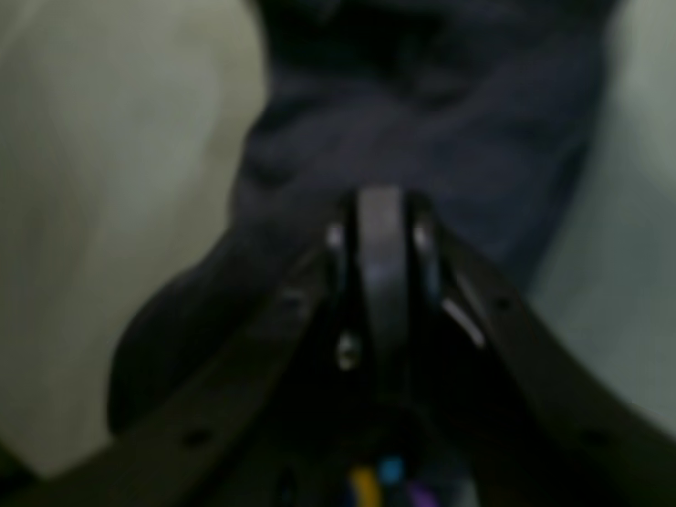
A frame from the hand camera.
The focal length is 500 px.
Tell me the distance from the camera to pixel <675, 46>. Answer: About 20 centimeters from the camera.
What's the camera's distance to pixel <88, 224>? Answer: I'd say 29 centimeters.
farther from camera: pixel <633, 315> than pixel <125, 313>? True or false? Answer: false
Is pixel <222, 22> more distant from the camera than 57 centimeters? True or false? Answer: false
Range to pixel <50, 89>? Answer: That's 34 centimeters.
Depth to pixel <140, 103>, please. Answer: Roughly 30 centimeters from the viewpoint.
How far off is pixel <633, 315> from pixel <222, 22>? Answer: Roughly 27 centimeters in a straight line.
